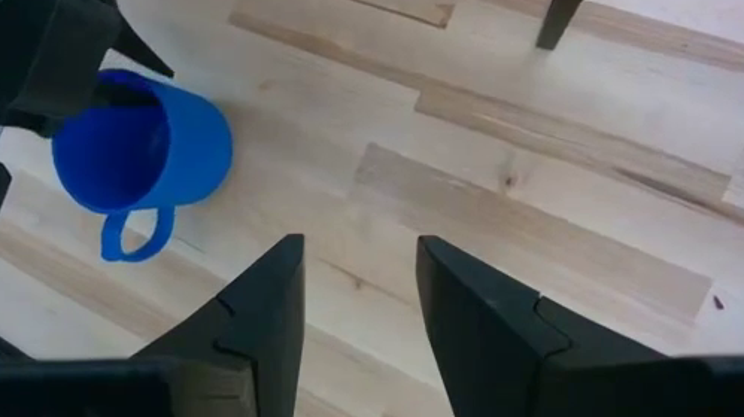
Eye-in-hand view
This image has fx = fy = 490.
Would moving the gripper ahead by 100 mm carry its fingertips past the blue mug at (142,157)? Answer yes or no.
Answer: no
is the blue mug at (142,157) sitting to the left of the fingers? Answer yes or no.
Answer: yes
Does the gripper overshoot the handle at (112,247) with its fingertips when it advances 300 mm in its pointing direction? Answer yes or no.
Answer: yes
